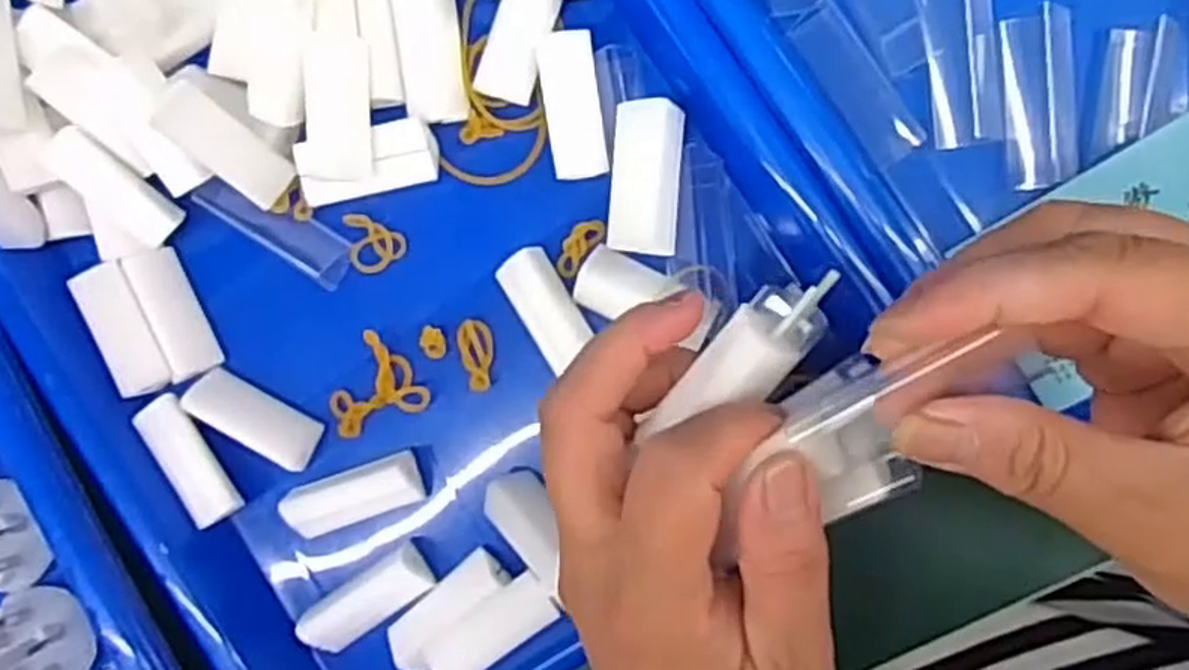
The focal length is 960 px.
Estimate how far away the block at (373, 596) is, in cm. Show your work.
Endpoints: (302, 642), (424, 558)
Actual size ≈ 5.1 cm
Size in pixels = √((424 - 302)² + (642 - 558)²) = 148 px
Depth = focal length · actual size / size in pixels = 960 · 5.1 / 148 = 33.1 cm
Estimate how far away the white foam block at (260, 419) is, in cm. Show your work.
Endpoints: (193, 383), (314, 452)
Actual size ≈ 4.9 cm
Size in pixels = √((314 - 193)² + (452 - 383)²) = 139 px
Depth = focal length · actual size / size in pixels = 960 · 4.9 / 139 = 33.8 cm
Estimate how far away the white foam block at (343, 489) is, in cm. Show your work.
Endpoints: (283, 520), (421, 473)
Actual size ≈ 5.0 cm
Size in pixels = √((421 - 283)² + (520 - 473)²) = 146 px
Depth = focal length · actual size / size in pixels = 960 · 5.0 / 146 = 32.9 cm
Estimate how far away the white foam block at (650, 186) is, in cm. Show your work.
Endpoints: (651, 97), (640, 254)
Actual size ≈ 4.9 cm
Size in pixels = √((651 - 640)² + (254 - 97)²) = 157 px
Depth = focal length · actual size / size in pixels = 960 · 4.9 / 157 = 30.0 cm
